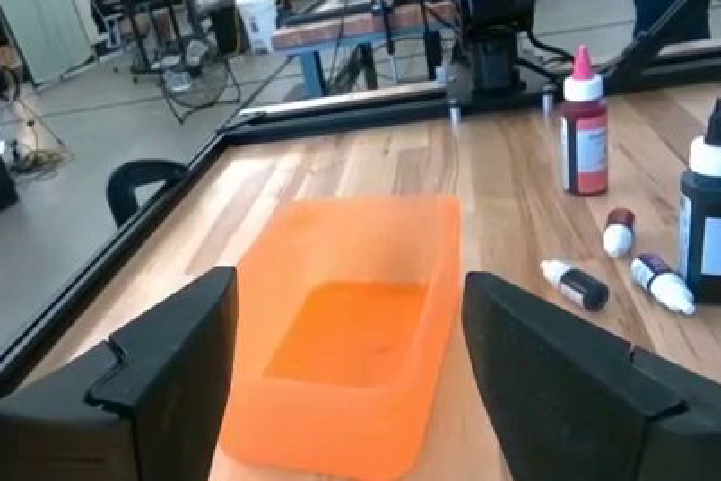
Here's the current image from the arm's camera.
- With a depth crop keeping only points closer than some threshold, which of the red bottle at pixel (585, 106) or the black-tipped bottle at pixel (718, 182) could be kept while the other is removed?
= the black-tipped bottle
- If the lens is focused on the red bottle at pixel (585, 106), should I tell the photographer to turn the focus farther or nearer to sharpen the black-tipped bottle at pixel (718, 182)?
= nearer
